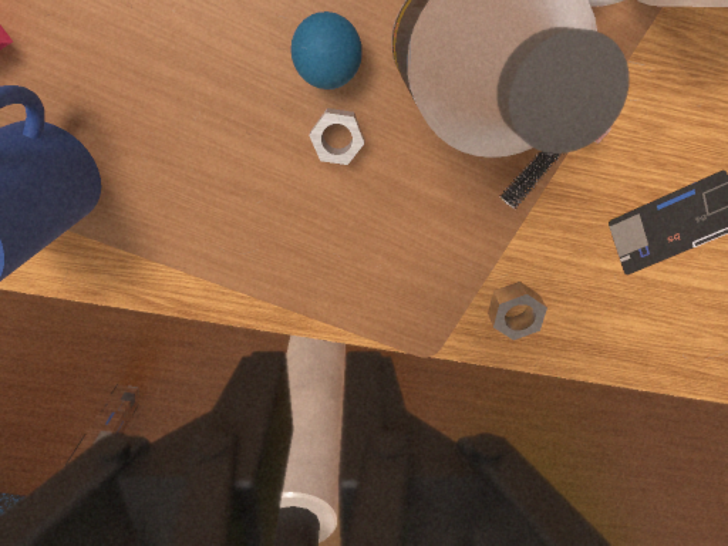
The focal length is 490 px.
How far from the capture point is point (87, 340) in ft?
5.21

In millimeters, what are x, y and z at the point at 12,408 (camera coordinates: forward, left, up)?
(1728, 1240, -478)

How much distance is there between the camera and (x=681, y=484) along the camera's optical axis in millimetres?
1931

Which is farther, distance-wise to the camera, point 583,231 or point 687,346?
point 687,346

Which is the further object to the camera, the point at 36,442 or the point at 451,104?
the point at 36,442

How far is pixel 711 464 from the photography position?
187.6 cm

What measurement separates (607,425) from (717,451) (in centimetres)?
46.3

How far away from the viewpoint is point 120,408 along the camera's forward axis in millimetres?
1584

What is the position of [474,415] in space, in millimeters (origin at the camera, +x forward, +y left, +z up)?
(1752, -393, -510)

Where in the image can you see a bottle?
[535, 84]

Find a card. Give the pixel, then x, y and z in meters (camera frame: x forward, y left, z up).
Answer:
(671, 223), at (0.373, -0.234, 0.037)

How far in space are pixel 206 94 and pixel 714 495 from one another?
2.44 metres

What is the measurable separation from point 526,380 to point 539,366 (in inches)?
52.20

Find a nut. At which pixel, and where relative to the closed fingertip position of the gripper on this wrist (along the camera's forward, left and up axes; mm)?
(337, 152), offset (234, 9, 107)

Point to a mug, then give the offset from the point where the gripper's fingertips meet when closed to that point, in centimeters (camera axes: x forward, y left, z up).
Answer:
[40, 181], offset (19.1, 18.4, 7.9)

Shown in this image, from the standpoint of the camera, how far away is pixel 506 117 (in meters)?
0.13

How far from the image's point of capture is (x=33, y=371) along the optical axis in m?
1.65

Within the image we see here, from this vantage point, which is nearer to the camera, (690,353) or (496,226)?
(496,226)

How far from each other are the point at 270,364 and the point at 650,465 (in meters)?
2.23

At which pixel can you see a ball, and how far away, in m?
[326,50], 0.276 m

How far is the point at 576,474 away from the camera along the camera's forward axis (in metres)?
1.90

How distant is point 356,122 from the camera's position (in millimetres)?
320
